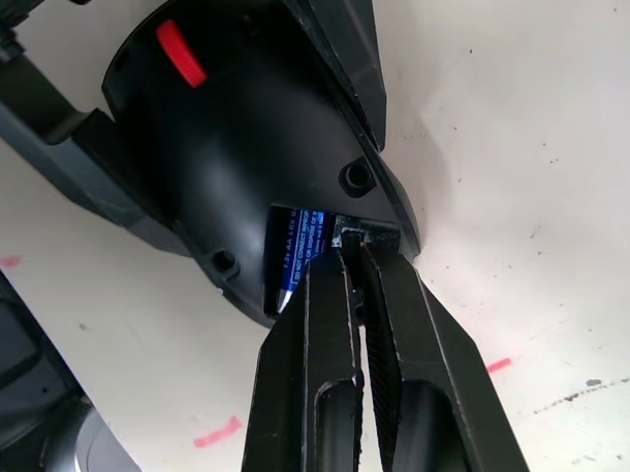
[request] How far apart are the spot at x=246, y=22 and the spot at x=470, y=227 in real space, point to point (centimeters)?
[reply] 8.7 cm
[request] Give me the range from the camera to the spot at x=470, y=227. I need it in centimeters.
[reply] 12.6 cm
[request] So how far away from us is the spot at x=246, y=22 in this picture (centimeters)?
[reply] 10.1 cm
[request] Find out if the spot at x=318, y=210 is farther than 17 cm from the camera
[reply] No
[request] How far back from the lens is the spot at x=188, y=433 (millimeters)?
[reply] 155 mm
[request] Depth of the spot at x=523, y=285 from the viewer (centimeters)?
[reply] 12.9 cm
